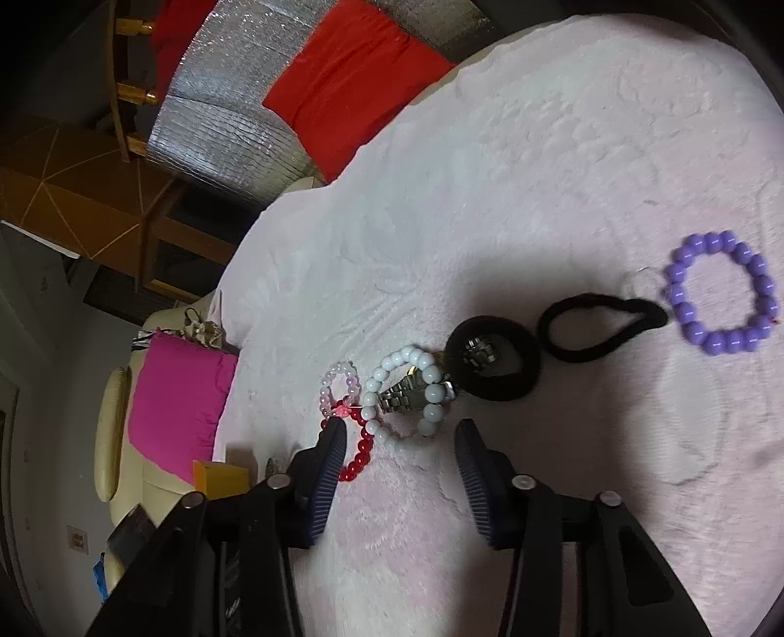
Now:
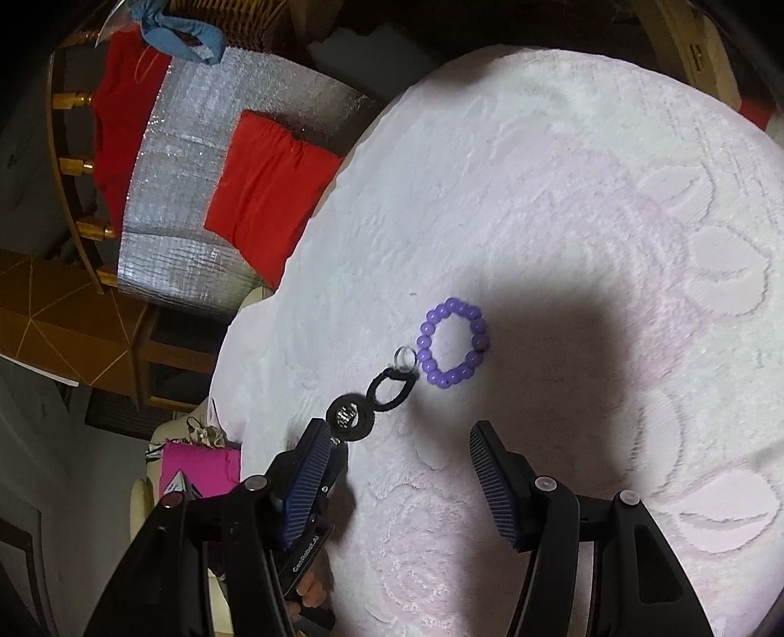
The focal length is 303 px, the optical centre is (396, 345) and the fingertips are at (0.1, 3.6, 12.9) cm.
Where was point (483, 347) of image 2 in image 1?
[777, 318]
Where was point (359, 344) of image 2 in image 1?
[524, 243]
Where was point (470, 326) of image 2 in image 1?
[752, 281]
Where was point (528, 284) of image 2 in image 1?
out of view
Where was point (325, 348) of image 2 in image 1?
[438, 236]
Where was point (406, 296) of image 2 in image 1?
[636, 201]
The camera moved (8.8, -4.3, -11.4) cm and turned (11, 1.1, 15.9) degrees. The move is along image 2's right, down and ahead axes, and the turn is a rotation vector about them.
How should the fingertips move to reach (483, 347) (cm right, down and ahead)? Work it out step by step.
In image 1: (777, 318)
Lens distortion: too large to triangulate
Depth by eye ≈ 16.3 cm
Right of the camera = (x - centre x) · depth / focal length = (483 - 396) · 16.3 / 303 = 4.7 cm
Down from the camera = (y - centre y) · depth / focal length = (347 - 345) · 16.3 / 303 = 0.1 cm
From the fingertips = (right, down, depth) - fingertips = (4.7, 0.1, 16.3) - (0.1, 3.6, 12.9) = (4.6, -3.5, 3.4) cm
Is that point where the fingertips would close? no
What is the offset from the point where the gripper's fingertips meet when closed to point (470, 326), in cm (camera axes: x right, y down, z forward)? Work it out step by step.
In image 1: (752, 281)
Lens distortion: too large to triangulate
Depth by eye ≈ 17.2 cm
Right of the camera = (x - centre x) · depth / focal length = (470 - 396) · 17.2 / 303 = 4.2 cm
Down from the camera = (y - centre y) · depth / focal length = (326 - 345) · 17.2 / 303 = -1.1 cm
From the fingertips = (right, down, depth) - fingertips = (4.2, -1.1, 17.2) - (0.1, 3.6, 12.9) = (4.1, -4.7, 4.3) cm
Is that point where the fingertips would close? no
